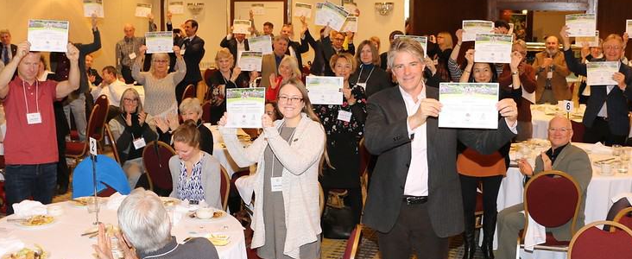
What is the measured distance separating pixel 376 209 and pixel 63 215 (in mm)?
1986

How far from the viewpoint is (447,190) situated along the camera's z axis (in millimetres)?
3765

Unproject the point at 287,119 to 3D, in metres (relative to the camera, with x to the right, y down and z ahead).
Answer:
(-0.16, -0.06, 4.43)

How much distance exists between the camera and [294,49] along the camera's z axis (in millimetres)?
11242

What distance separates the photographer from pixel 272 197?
14.3ft

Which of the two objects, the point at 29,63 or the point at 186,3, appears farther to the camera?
the point at 186,3

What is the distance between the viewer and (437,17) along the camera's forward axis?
47.8 feet

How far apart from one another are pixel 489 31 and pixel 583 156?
2697 mm

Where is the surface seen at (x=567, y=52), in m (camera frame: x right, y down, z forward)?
(2.88, -0.89, 9.04)

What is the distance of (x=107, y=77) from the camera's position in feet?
35.9

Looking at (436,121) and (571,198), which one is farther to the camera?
(571,198)

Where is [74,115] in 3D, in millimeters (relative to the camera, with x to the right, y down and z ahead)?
(-3336, -198, 10451)

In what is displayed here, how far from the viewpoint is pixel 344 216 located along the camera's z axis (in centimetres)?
724

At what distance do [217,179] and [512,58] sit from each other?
7.95 ft

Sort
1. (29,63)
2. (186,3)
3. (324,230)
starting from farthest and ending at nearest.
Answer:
(186,3)
(324,230)
(29,63)

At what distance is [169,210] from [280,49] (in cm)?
621

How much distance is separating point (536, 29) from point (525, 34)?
0.24m

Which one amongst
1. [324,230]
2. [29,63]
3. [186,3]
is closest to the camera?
[29,63]

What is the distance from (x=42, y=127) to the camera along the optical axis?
539cm

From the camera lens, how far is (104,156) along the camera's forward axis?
5318 millimetres

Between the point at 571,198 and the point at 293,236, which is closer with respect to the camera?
the point at 293,236

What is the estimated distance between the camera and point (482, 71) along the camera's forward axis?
650 cm

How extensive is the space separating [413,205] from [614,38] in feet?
19.6
